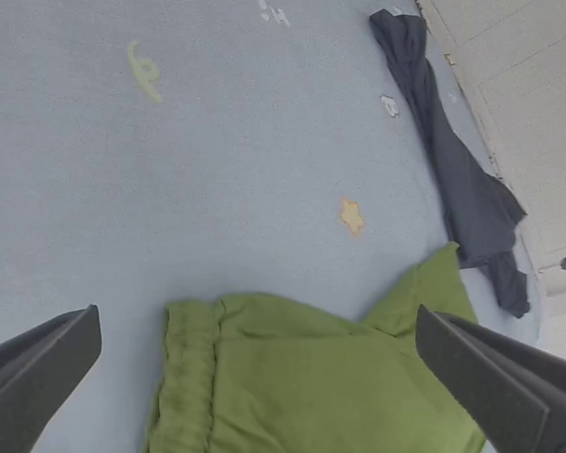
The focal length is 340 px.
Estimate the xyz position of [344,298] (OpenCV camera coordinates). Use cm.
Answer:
(5.3, 6.2, 29.9)

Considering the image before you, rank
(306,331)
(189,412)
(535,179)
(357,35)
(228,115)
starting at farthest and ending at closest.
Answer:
(535,179) → (357,35) → (228,115) → (306,331) → (189,412)

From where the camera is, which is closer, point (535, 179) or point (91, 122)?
point (91, 122)

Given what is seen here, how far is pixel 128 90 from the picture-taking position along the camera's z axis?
0.668 feet

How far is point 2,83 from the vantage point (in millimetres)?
147

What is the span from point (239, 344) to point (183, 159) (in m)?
0.122

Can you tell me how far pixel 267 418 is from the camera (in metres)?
0.175

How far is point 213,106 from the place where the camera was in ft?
0.823

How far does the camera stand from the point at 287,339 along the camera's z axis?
0.678 ft

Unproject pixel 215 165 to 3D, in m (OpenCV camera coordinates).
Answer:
(-0.048, -0.042, 0.240)

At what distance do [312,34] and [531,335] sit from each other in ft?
2.528

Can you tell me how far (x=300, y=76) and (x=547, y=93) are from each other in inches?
31.00

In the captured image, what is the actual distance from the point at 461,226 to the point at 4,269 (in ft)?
1.699

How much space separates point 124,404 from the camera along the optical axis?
0.164m

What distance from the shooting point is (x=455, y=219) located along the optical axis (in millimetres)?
483

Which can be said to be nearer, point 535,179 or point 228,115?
point 228,115

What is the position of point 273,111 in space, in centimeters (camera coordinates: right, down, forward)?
(-0.8, -10.3, 29.9)

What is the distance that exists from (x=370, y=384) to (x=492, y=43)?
0.970 meters

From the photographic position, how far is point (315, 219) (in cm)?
29.9

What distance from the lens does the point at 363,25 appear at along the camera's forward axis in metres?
0.521

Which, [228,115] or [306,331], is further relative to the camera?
[228,115]

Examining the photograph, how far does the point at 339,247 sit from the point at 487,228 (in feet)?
1.093

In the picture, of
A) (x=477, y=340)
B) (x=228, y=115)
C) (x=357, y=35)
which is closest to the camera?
(x=477, y=340)
